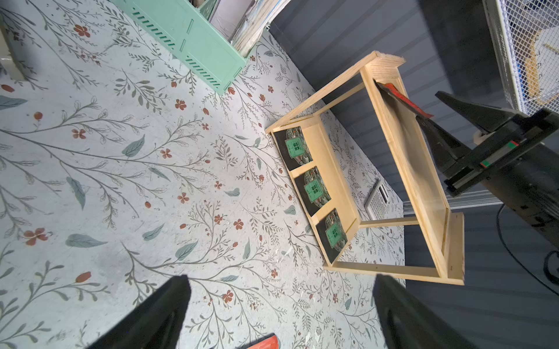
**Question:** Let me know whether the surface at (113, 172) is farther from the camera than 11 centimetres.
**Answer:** yes

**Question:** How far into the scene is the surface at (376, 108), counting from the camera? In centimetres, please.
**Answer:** approx. 26.3 centimetres

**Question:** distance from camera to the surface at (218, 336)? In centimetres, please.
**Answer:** approx. 26.3 centimetres

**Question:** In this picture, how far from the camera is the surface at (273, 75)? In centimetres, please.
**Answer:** approx. 47.1 centimetres

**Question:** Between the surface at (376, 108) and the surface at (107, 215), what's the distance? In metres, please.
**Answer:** approx. 0.350 metres

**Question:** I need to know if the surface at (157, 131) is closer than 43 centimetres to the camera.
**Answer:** yes

